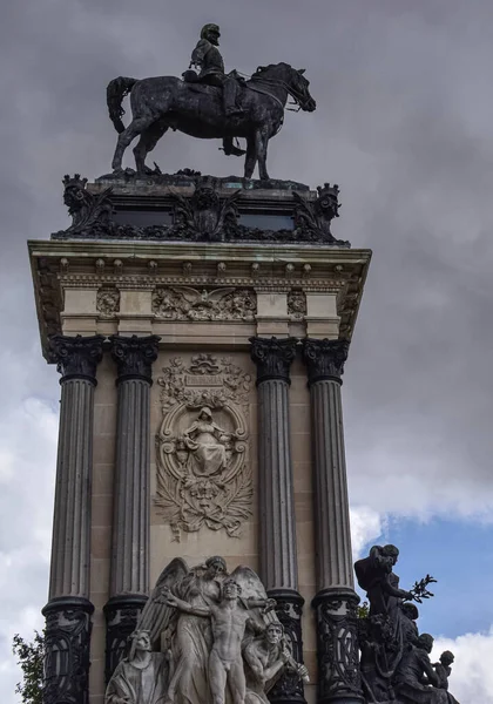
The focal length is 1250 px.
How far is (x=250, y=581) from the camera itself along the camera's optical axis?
754 inches

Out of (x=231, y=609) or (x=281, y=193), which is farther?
(x=281, y=193)

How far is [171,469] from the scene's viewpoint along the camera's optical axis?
21.7 meters

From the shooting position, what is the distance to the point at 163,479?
2159 centimetres

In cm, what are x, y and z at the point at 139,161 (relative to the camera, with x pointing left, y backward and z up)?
(218, -2545, 388)

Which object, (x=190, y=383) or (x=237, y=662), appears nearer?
(x=237, y=662)

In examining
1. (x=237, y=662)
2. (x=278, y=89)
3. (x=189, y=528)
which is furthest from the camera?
(x=278, y=89)

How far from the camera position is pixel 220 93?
2561 cm

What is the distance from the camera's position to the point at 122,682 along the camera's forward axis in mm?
18062

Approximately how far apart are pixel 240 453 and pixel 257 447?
0.33 meters

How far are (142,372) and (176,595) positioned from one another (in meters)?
4.73

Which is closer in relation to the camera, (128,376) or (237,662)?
(237,662)

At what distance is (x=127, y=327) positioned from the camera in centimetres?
2255

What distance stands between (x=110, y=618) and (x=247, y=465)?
365 cm

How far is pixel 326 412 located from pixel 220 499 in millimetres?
2455

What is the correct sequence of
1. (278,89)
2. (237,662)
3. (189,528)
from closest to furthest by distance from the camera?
1. (237,662)
2. (189,528)
3. (278,89)

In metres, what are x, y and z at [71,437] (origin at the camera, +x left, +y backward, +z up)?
(3.01, -21.48, -1.46)

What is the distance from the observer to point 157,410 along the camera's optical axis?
2220 centimetres

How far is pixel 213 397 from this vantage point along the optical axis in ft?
73.0

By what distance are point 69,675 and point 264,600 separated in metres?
3.38

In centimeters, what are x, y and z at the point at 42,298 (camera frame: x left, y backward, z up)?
(391, -2402, 102)

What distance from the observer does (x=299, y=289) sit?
76.0ft

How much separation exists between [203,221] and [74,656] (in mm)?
8459
